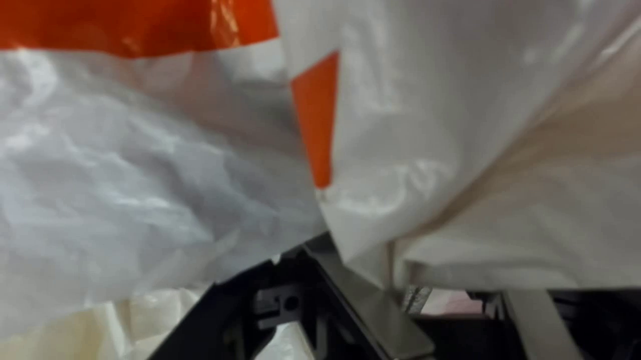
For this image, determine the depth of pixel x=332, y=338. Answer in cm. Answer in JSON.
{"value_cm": 10.2}
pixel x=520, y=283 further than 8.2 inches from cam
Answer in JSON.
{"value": false}
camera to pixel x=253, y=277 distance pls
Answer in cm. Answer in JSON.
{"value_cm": 10.7}
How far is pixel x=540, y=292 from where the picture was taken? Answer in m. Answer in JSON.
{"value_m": 0.096}
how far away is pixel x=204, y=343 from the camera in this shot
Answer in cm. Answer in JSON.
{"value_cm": 8.1}
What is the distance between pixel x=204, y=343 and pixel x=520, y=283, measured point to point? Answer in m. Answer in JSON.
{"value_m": 0.080}
